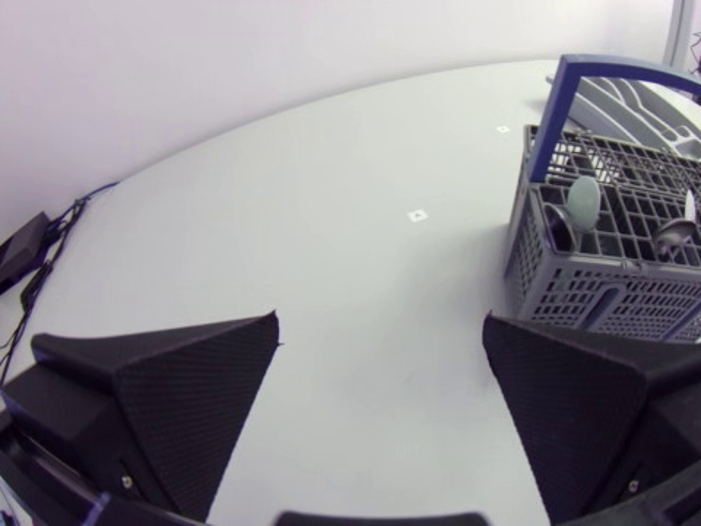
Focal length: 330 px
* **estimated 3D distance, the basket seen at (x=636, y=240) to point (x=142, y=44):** 685mm
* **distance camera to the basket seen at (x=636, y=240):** 147mm
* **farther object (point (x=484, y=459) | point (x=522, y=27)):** Point (x=522, y=27)
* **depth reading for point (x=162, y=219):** 435mm
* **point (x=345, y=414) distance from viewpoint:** 240mm
